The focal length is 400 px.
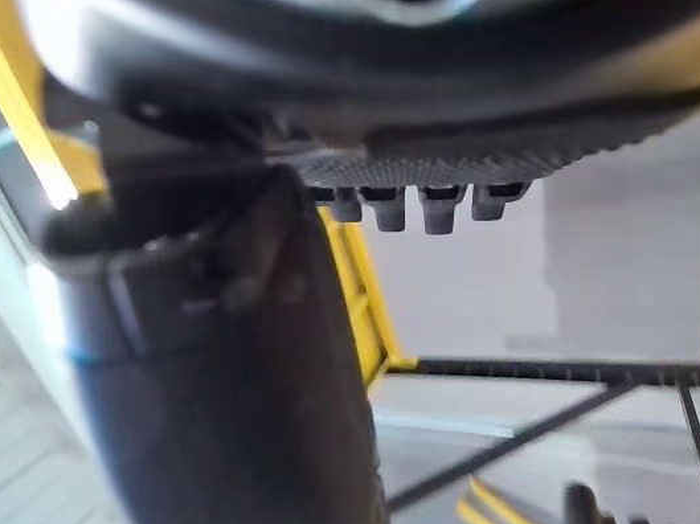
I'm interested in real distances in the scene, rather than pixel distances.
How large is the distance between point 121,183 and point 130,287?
1.8 centimetres

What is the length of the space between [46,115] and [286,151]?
4.3 cm

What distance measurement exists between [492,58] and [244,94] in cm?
3.5

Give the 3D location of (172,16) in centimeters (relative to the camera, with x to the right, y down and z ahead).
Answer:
(-2.3, -3.2, 5.5)

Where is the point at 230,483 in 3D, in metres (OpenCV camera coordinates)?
(-0.016, 0.030, 0.055)

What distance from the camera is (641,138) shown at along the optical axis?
0.07 m

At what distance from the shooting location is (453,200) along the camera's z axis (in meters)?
0.16

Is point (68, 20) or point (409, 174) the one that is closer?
point (68, 20)

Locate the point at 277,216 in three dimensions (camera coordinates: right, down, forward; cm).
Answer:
(-1.1, -0.7, 6.1)

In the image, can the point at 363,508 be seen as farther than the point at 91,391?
Yes

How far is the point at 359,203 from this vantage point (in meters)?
0.16

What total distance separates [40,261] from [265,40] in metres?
0.04

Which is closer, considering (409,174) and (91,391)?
(91,391)

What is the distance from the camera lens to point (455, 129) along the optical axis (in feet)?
0.20

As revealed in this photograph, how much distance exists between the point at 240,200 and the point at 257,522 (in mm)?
47

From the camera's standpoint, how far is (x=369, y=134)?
0.06 metres

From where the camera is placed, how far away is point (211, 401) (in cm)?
5.2

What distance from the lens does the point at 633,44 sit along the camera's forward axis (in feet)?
0.17

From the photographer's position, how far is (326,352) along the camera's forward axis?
6.6 centimetres

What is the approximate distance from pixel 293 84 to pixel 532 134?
1.46 inches

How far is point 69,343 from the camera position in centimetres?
4.9
